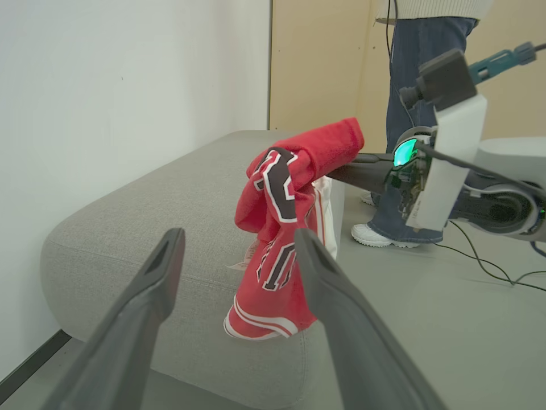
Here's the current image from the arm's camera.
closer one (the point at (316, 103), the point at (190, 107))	point at (190, 107)
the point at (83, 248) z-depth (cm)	45.7
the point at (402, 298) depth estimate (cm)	91.0
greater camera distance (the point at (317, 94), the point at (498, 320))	point at (317, 94)
